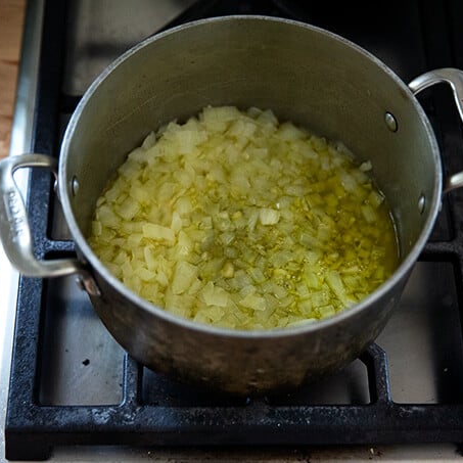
Query: What distance is there between the pot handle at column 19, row 222 and the pot rim at column 253, row 333? A rough figure will do.
Result: 158 millimetres.
Query: Report the depth value at the pot handle at column 19, row 222. A rough figure will do.
Result: 765 millimetres.
Query: How far away does the pot rim sit from the point where this was shot? A rough figure will do.
Result: 742 millimetres.
Query: the depth at the spot at pixel column 180, row 156? A rough figure will do.
Result: 942 millimetres.
